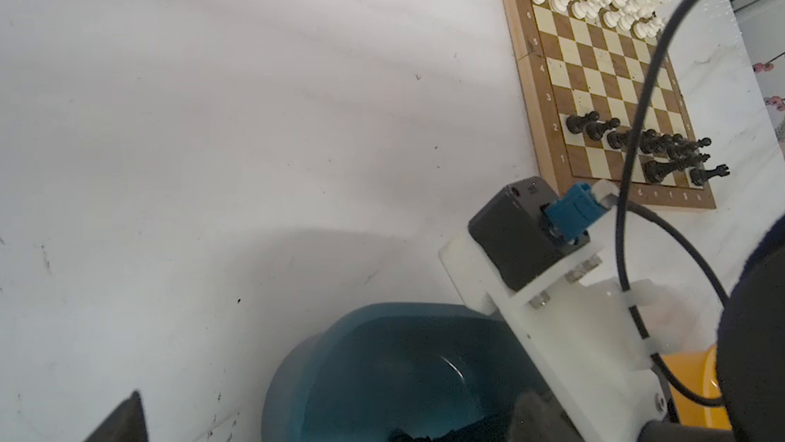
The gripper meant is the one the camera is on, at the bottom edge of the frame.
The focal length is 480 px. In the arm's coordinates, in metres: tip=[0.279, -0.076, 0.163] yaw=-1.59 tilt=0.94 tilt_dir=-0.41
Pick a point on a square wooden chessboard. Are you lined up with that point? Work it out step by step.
Square wooden chessboard: at (582, 64)
Where the gripper would land if lowered straight down: (176, 391)
Offset right in the picture ≈ 0.335 m
Offset up in the picture ≈ 0.246 m
Picture right, in the arm's axes = (cos(yaw), sin(yaw)) = (cos(-1.59), sin(-1.59)) = (-0.019, -1.000)
Picture up, in the arm's axes = (-sin(yaw), cos(yaw)) = (1.000, -0.019)
Move = offset right × picture right + offset up × picture up = 0.335 × (-0.019, -1.000) + 0.246 × (1.000, -0.019) = (0.240, -0.340) m
New position = tip + move = (0.279, -0.076) + (0.240, -0.340) = (0.519, -0.416) m
Distance to move = √(0.240² + (-0.340)²) = 0.416 m
Lined up (within 0.02 m)? 0.416 ≥ 0.02, so no
